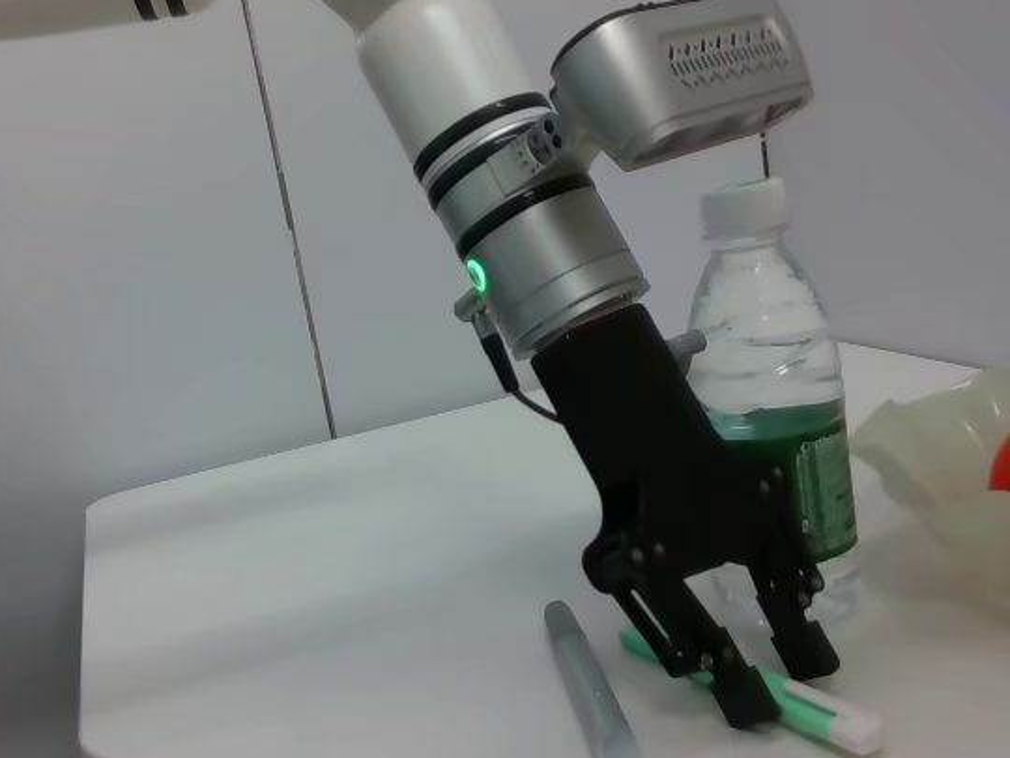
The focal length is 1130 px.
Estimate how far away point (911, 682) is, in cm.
41.1
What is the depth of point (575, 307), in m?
0.39
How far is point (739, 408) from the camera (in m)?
0.45
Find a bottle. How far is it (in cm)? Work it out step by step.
Pixel: (767, 380)
Endpoints: (707, 194), (846, 616)
Size in pixels = √((846 − 707)² + (616 − 194)²) = 444 px
Physical size ≈ 18.1 cm
Distance from the camera = focal length × physical size / size in pixels = 1130 × 18.1 / 444 = 46.1 cm
